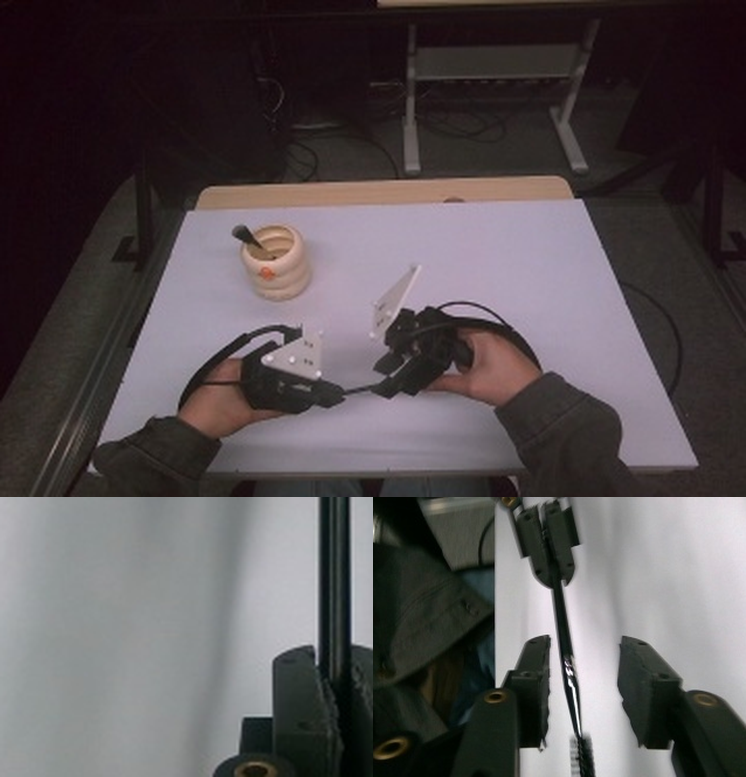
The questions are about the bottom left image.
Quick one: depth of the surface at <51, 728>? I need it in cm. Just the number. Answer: 19.5
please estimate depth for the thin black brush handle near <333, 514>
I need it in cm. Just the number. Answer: 9.9
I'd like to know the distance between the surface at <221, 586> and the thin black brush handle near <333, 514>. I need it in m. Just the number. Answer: 0.107
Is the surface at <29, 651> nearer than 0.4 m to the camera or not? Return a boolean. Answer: True
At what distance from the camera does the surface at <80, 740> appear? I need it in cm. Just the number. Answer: 19.1
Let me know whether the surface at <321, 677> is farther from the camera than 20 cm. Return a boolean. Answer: False
